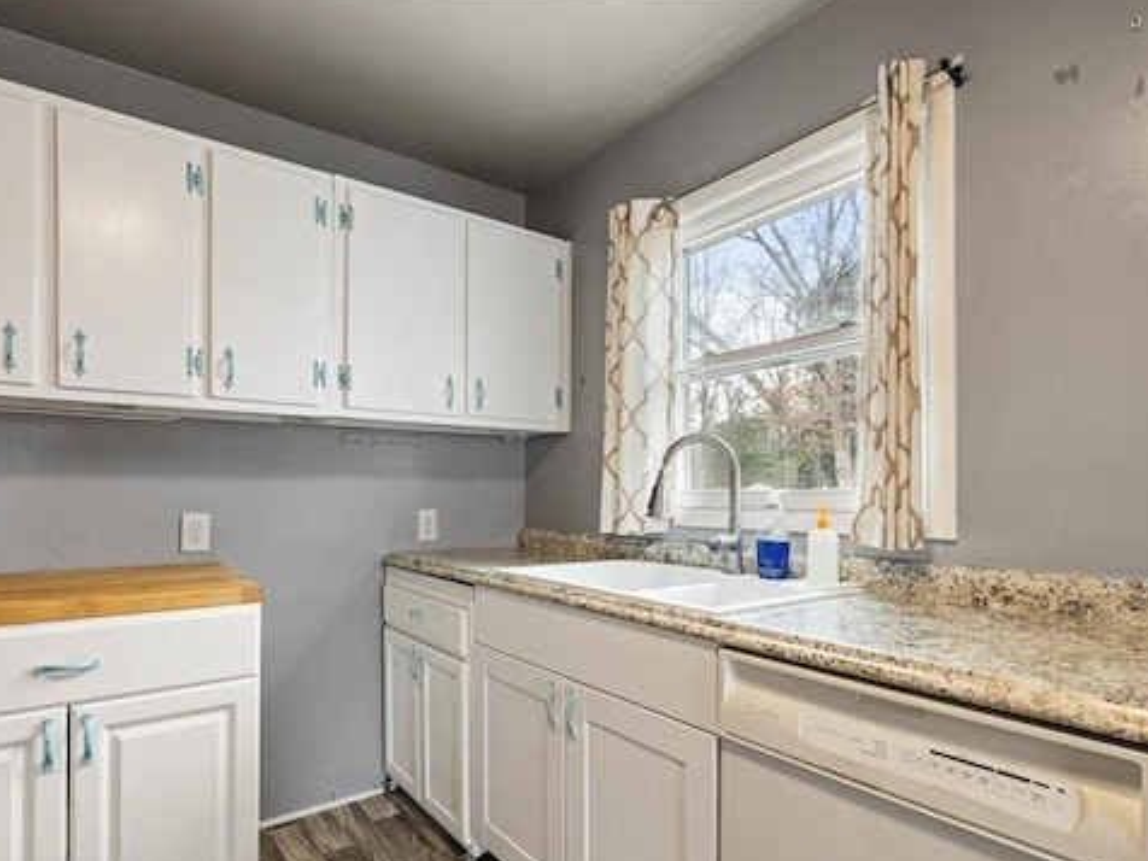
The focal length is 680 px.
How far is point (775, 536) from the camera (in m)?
1.74
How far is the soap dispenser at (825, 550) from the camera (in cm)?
156.1
